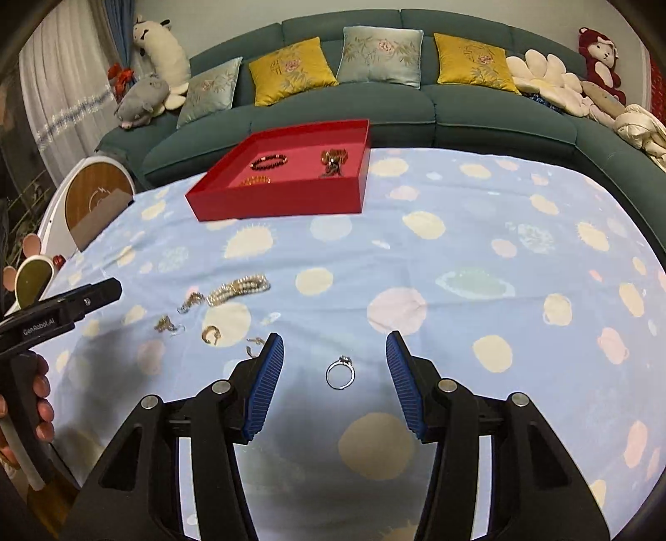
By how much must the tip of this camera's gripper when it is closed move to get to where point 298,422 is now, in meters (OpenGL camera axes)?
(-0.024, -0.065, -0.019)

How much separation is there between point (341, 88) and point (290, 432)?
1217mm

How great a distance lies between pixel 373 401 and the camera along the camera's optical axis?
0.152 m

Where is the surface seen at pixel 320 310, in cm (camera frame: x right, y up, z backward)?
(-1.0, -3.3, -20.9)

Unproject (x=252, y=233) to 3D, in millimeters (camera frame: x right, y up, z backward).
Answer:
(-96, 44, -294)

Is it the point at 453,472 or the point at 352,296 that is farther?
the point at 352,296

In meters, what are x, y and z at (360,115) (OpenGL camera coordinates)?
(0.097, 0.550, -0.786)

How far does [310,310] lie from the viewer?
21.0 cm

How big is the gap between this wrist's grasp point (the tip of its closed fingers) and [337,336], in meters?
0.063

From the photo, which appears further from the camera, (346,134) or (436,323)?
(346,134)

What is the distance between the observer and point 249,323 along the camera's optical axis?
21.0 cm

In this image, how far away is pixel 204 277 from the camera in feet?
0.848

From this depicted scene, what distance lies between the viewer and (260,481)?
0.119m

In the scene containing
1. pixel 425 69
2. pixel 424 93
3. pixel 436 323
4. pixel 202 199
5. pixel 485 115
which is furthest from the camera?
pixel 425 69

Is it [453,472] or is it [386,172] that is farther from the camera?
[386,172]

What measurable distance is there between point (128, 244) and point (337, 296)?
1.309ft

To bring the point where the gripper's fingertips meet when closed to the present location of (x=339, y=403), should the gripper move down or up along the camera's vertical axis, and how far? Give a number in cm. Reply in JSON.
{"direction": "down", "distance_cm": 5.3}

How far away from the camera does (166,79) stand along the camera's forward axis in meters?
1.106

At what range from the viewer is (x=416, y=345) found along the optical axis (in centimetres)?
17.4

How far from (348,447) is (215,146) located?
3.680 feet

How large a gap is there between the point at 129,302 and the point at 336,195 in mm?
294

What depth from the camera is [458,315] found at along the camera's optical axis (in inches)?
7.21

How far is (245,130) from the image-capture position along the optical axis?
0.880m

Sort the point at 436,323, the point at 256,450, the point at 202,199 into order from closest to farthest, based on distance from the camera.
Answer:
1. the point at 256,450
2. the point at 436,323
3. the point at 202,199

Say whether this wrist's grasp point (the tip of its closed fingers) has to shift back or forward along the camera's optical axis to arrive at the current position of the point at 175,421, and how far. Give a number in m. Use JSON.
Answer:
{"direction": "back", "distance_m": 0.070}

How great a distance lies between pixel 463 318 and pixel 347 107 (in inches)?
34.84

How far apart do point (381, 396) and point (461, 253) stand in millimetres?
154
